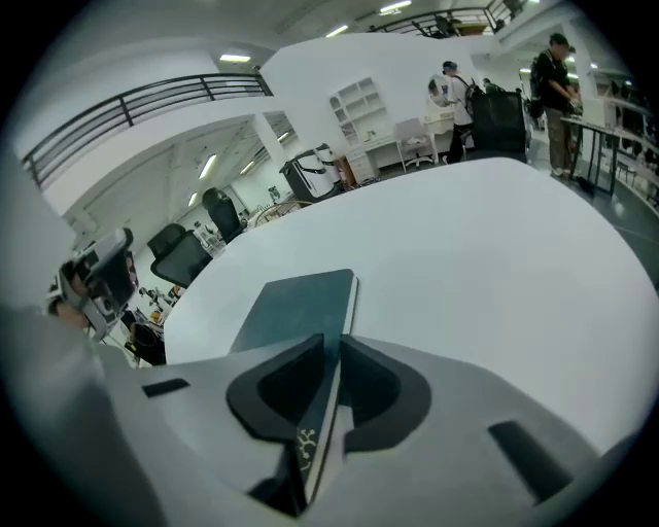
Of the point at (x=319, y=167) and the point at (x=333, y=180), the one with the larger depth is the point at (x=333, y=180).
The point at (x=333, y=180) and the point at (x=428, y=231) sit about 328.2 cm from each other.
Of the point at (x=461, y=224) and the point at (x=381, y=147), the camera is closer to the point at (x=461, y=224).
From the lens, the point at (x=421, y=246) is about 16.2 cm away.
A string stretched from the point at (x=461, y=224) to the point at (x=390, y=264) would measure 10.3 cm.
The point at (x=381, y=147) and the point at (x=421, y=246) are 372.3 cm apart.
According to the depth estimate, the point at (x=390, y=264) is 16.7 cm from the camera.
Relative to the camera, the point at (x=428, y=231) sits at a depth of 17.3 cm.
